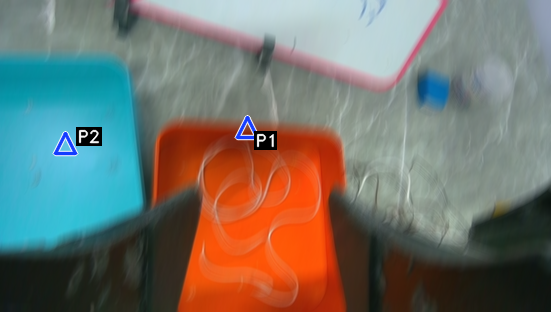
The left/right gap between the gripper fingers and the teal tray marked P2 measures 7.6 inches left.
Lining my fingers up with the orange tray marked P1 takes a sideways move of 0.8 inches left.
